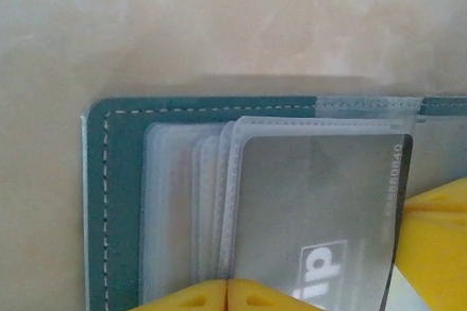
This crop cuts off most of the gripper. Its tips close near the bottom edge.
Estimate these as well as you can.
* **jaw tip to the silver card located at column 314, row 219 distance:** 2.9 cm.
